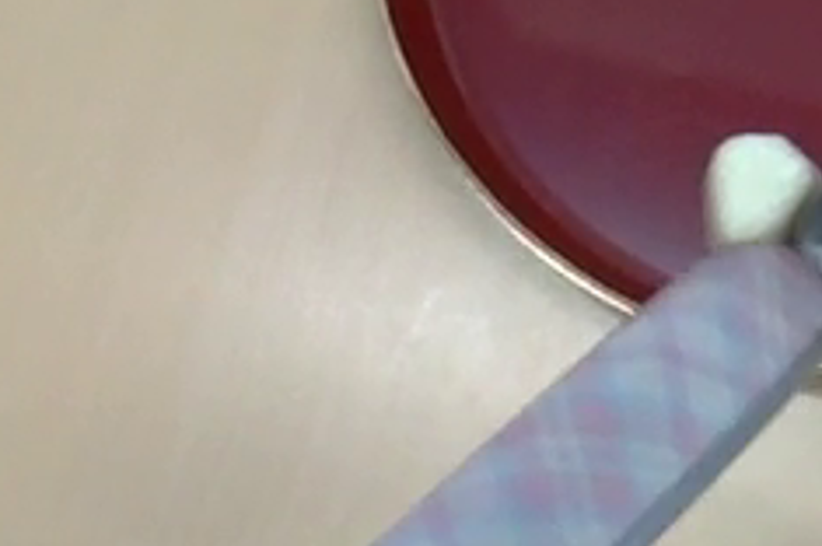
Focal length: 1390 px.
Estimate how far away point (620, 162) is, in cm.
38.3
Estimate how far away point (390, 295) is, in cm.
41.2
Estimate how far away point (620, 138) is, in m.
0.384
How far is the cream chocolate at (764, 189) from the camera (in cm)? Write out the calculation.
Physical size ≈ 2.6 cm
Endpoints: (704, 189), (809, 189)
Size in the image = 809 - 704 = 105 px
Distance from the camera = focal length × physical size / size in the image = 1390 × 2.6 / 105 = 34.4 cm
